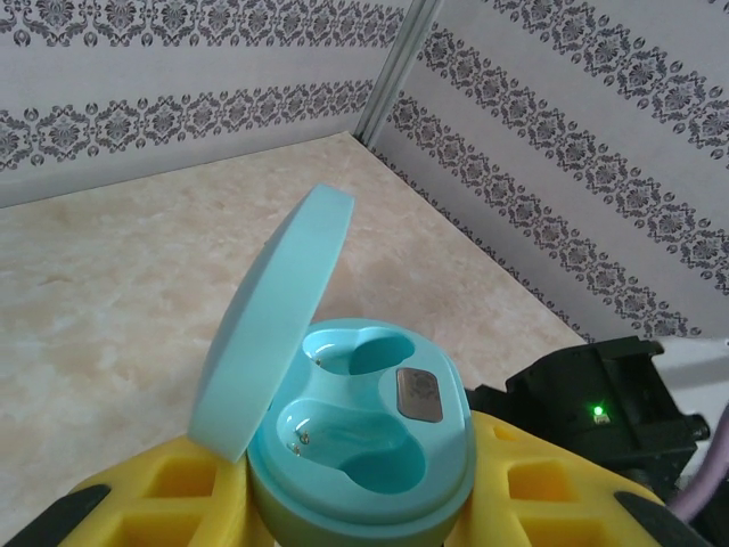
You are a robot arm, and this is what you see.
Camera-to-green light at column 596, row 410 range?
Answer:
23.8 centimetres, roughly.
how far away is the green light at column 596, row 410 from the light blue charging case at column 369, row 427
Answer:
That's roughly 20.6 centimetres.
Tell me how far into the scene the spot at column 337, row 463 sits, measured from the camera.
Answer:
Around 7.6 centimetres.
